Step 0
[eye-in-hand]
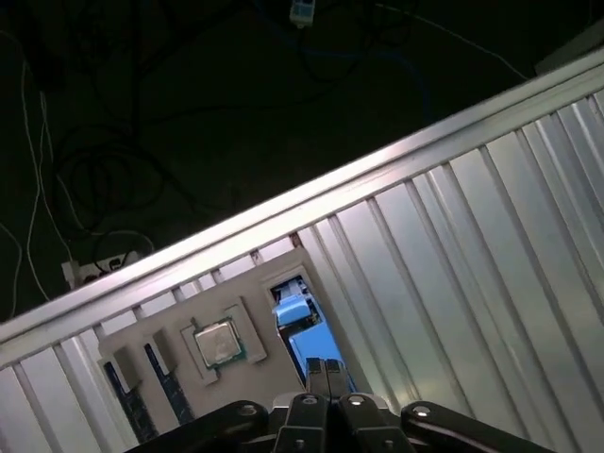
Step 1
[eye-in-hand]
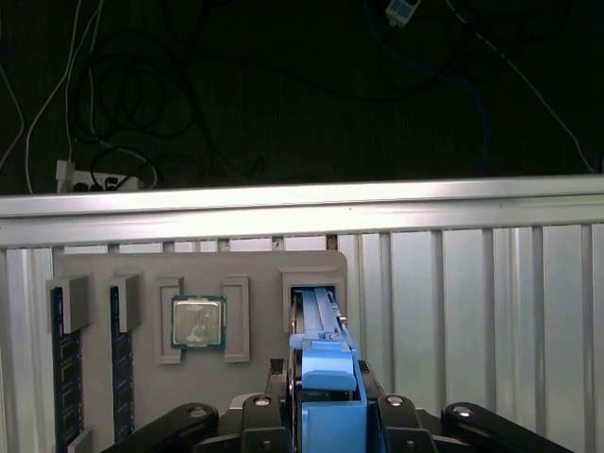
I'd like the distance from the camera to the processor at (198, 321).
10.1 in
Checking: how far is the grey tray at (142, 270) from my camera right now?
10.4 in
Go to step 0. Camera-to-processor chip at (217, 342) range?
12.7 in
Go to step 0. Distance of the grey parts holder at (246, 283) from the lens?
13.3 in
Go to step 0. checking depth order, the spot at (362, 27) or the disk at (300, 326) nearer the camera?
the disk at (300, 326)
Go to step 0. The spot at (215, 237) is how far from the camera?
13.5 in
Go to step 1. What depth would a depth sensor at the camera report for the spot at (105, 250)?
10.6 in
